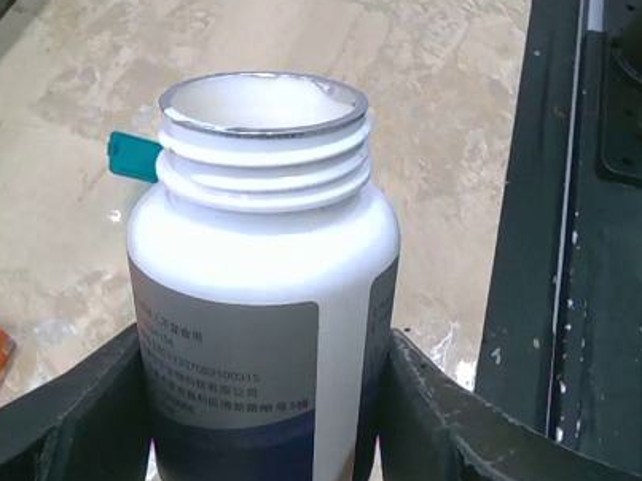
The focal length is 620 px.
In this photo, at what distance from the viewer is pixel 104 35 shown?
1.376 ft

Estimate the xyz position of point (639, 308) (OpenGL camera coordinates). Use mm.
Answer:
(168, -36, -332)

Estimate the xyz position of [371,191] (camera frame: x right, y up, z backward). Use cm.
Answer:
(0.9, 0.9, -11.2)

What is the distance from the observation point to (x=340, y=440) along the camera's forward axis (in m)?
0.117

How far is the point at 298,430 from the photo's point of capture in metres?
0.111

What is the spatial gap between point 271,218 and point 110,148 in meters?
0.247

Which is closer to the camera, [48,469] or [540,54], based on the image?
[48,469]

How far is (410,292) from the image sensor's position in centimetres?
33.6

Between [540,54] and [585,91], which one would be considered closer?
[585,91]

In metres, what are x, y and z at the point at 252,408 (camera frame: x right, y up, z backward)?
(-0.012, -0.029, -0.107)

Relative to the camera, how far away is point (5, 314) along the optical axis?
0.317 metres

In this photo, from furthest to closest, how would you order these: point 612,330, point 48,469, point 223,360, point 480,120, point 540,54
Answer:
point 540,54, point 480,120, point 612,330, point 223,360, point 48,469

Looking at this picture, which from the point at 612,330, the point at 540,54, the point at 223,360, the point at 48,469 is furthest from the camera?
the point at 540,54

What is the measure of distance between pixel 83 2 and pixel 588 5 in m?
0.364

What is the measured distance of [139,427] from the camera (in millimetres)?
125

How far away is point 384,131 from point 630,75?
0.162 m

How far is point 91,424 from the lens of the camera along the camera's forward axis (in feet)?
0.314

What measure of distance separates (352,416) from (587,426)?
8.94 inches

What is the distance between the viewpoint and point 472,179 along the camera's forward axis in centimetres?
37.5

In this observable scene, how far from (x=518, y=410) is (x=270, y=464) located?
0.227 meters

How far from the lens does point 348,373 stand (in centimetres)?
11.1

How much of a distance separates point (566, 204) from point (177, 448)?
0.315 meters

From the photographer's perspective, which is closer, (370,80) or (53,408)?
(53,408)
